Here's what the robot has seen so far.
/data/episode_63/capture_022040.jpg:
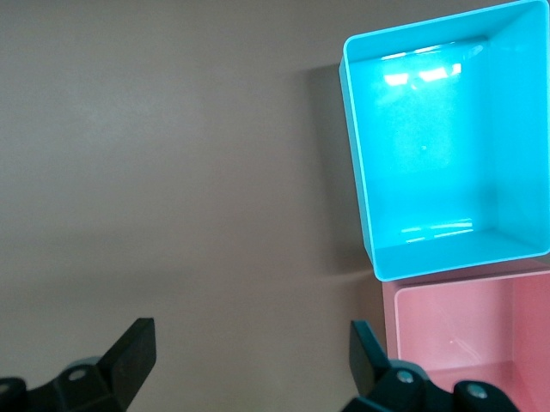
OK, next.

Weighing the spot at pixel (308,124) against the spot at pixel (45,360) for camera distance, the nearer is the spot at pixel (308,124).
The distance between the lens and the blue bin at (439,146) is 52 cm.
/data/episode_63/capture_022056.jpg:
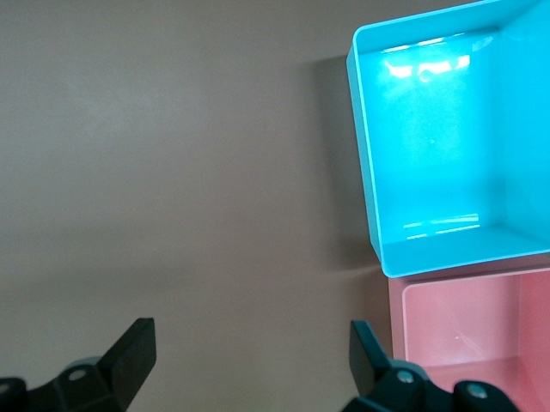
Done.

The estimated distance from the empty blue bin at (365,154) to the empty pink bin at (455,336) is 38 cm.
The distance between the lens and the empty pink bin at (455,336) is 58 cm.
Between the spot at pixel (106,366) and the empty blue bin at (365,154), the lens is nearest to the spot at pixel (106,366).
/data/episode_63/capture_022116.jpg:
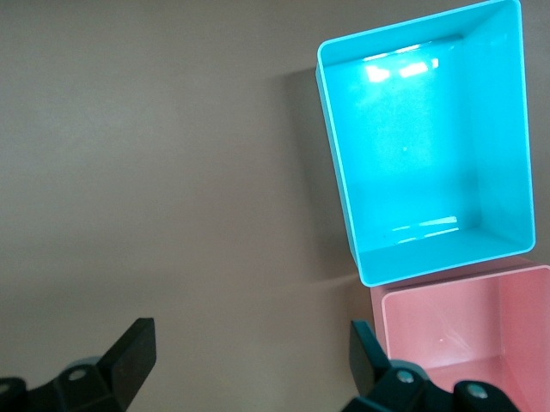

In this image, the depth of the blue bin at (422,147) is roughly 51 cm.
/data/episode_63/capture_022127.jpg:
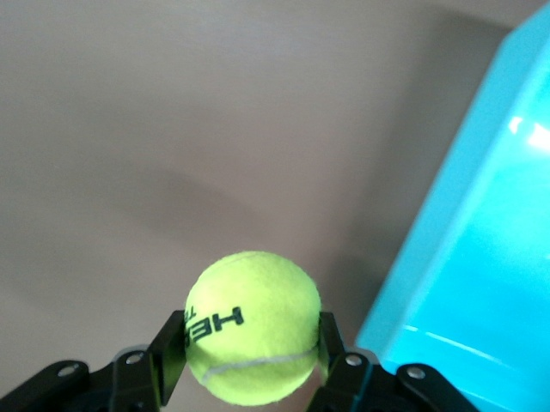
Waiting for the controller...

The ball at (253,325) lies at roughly 13 cm from the camera.
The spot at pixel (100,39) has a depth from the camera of 29 cm.
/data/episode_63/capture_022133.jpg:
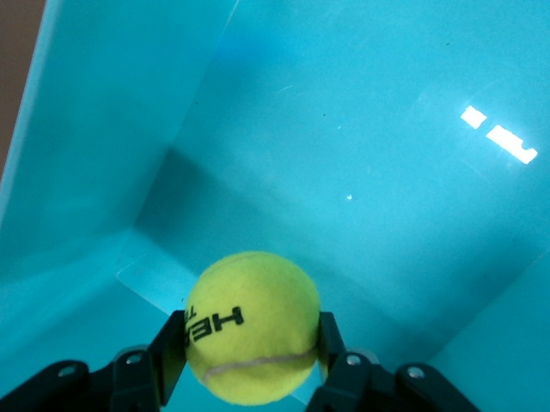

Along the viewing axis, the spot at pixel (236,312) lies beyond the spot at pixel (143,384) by 3 cm.
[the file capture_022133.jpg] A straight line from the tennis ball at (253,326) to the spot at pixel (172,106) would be 13 cm long.
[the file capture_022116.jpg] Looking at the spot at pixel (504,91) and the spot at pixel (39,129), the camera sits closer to the spot at pixel (504,91).
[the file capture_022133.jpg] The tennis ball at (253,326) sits 13 cm from the camera.
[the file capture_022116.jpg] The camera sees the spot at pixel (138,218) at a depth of 52 cm.
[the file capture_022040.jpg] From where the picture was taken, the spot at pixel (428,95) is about 50 cm away.
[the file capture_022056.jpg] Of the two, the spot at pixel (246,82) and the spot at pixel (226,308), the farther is the spot at pixel (226,308).
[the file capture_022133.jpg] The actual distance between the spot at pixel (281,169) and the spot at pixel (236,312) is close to 10 cm.
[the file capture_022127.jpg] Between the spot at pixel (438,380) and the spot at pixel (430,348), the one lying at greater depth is the spot at pixel (430,348).
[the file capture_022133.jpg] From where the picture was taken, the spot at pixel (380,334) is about 22 cm away.
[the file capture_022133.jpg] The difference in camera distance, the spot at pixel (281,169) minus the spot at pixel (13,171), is 8 cm.
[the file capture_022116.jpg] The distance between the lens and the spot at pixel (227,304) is 56 cm.
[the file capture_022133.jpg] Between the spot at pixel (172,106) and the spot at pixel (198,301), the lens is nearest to the spot at pixel (198,301).
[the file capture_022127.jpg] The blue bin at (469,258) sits 29 cm from the camera.
